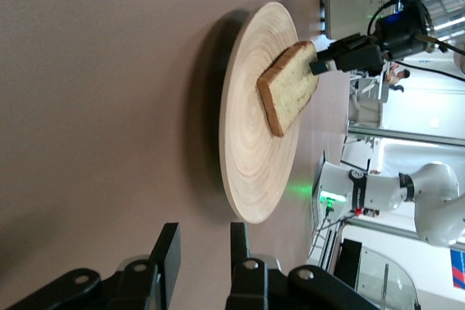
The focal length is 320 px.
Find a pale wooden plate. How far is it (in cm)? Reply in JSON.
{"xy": [257, 158], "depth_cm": 49.3}
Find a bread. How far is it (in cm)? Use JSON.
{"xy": [286, 85], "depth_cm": 48.9}
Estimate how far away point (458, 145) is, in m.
1.439
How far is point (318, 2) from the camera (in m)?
0.812
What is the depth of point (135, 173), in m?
0.275
